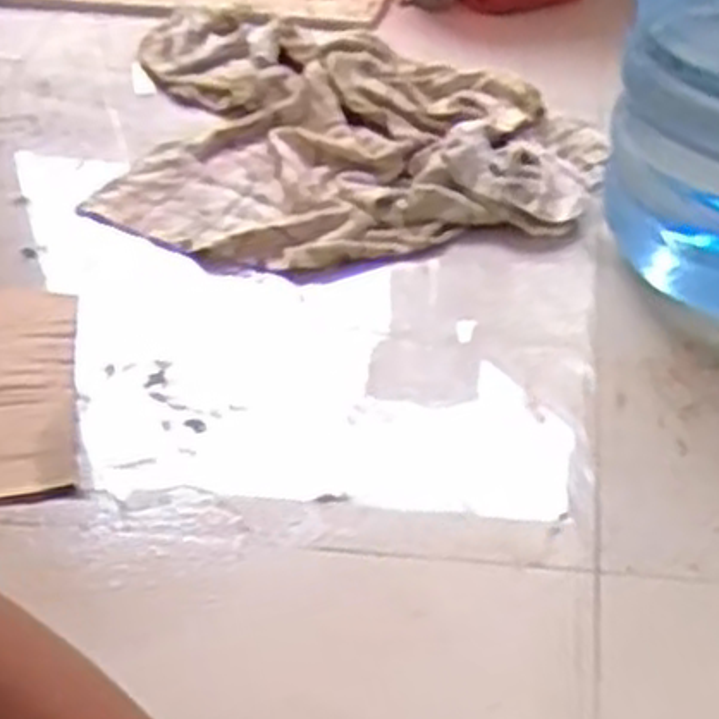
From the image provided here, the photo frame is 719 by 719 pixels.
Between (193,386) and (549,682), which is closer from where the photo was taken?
(549,682)

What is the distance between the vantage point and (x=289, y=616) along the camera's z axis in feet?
2.516

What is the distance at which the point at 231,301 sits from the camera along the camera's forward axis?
0.994m

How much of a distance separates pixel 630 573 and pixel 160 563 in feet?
0.988

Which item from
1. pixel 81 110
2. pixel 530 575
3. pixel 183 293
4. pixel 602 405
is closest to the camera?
pixel 530 575

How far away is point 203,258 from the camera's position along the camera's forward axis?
102.3 cm

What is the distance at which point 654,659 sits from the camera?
736 millimetres

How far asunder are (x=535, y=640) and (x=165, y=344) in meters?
0.372

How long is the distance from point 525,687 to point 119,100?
2.324 ft

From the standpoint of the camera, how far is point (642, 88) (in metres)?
0.925

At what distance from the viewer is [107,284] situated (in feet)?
3.302

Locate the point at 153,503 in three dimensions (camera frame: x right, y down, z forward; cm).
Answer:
(-13.6, 9.6, 84.8)

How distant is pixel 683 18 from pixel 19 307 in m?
0.565

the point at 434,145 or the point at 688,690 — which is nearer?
the point at 688,690

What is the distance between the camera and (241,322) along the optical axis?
970 mm

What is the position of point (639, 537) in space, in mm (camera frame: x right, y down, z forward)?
(187, 119, 803)

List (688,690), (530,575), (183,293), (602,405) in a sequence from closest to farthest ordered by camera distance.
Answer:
(688,690) < (530,575) < (602,405) < (183,293)

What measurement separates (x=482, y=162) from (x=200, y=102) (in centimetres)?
30.4

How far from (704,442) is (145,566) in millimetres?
399

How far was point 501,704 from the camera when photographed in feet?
2.353

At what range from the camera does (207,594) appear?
78.1cm

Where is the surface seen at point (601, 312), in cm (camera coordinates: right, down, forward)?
(19.6, -3.8, 97.4)
